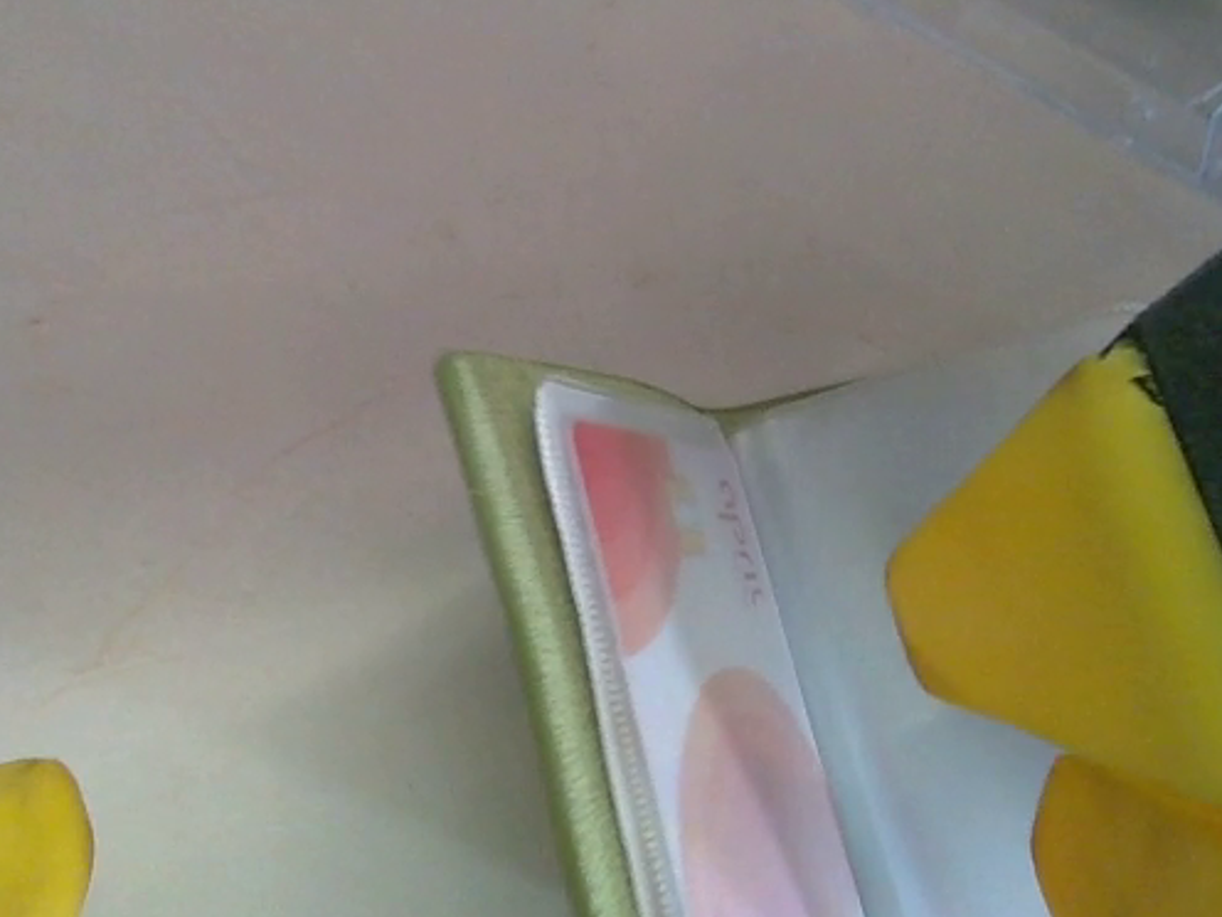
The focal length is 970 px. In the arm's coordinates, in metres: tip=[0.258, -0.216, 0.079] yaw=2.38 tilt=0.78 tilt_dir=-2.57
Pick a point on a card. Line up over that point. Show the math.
Card: at (703, 674)
Spot straight below the gripper: (559, 807)
Error right in the image ~ 0.024 m
Error up in the image ~ 0.014 m
Image right, in the arm's axes = (cos(yaw), sin(yaw)) = (cos(2.38), sin(2.38)) = (-0.724, 0.690)
Image up, in the arm's axes = (-sin(yaw), cos(yaw)) = (-0.690, -0.724)
Move = error right * image right + error up * image up = 0.024 * (-0.724, 0.690) + 0.014 * (-0.690, -0.724) = (-0.027, 0.006) m
New position = tip + move = (0.258, -0.216) + (-0.027, 0.006) = (0.231, -0.210) m
Length of the move = sqrt((-0.027)**2 + 0.006**2) = 0.028 m
Lined up before moving (within 0.02 m)? 0.028 >= 0.02, so no
